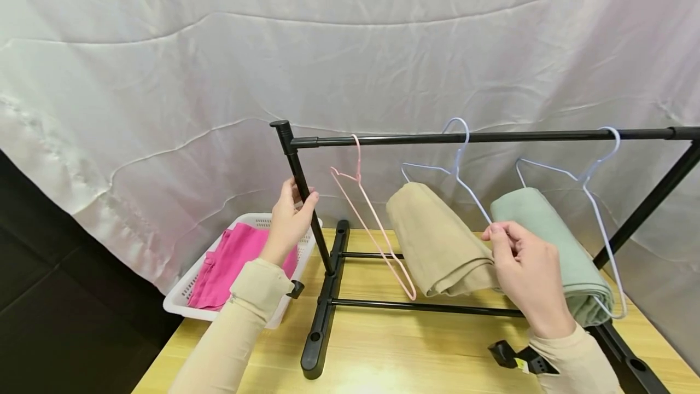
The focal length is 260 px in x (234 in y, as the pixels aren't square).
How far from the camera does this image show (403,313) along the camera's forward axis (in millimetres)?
601

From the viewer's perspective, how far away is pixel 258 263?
388mm

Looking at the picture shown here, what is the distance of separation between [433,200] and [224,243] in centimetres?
53.5

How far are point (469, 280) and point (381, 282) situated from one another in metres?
0.314

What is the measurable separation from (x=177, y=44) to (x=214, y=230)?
0.491 metres

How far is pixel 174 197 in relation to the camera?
1.901ft

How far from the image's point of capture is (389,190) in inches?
29.26

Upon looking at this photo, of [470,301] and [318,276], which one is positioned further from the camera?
[318,276]

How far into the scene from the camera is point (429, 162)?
2.162ft

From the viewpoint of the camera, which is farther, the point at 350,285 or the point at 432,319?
the point at 350,285

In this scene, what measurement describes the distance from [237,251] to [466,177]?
0.636 metres

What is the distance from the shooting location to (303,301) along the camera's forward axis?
63.3 centimetres

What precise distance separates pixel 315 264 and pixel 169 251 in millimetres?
363

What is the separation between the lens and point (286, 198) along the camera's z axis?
44.6cm

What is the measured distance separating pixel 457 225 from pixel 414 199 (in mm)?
113

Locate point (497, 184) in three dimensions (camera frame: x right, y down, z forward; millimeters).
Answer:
(384, -36, 674)

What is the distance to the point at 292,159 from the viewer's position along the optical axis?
0.452 metres

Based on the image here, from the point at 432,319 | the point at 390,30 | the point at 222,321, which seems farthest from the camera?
the point at 432,319

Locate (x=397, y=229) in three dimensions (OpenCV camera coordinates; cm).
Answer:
(10.5, 7.8, 55.7)

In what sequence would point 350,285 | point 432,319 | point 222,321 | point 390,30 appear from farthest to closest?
point 350,285, point 432,319, point 390,30, point 222,321

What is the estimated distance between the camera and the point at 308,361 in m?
0.483

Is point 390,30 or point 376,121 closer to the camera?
point 390,30

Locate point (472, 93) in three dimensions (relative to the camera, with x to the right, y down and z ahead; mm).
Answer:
(253, -233, 533)
